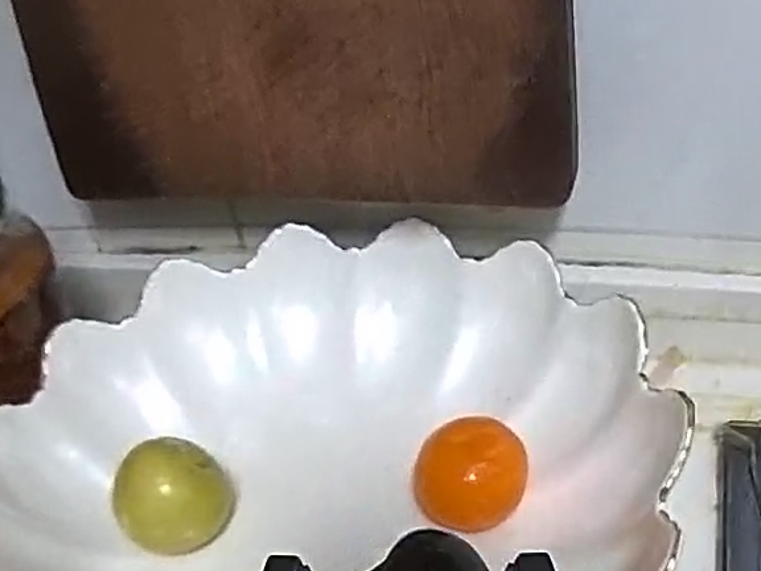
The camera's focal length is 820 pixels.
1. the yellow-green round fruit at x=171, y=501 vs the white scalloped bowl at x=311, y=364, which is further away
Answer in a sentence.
Of the yellow-green round fruit at x=171, y=501 and the white scalloped bowl at x=311, y=364, the camera is farther from the white scalloped bowl.
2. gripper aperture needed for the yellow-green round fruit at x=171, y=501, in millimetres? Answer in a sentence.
The yellow-green round fruit at x=171, y=501 measures 48 millimetres across.
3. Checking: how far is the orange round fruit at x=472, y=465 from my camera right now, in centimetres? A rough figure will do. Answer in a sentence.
In camera coordinates, the orange round fruit at x=472, y=465 has a depth of 30 centimetres.
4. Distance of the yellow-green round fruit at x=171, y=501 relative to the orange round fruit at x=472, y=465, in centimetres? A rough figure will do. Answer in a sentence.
From the orange round fruit at x=472, y=465 to the yellow-green round fruit at x=171, y=501 it is 12 centimetres.
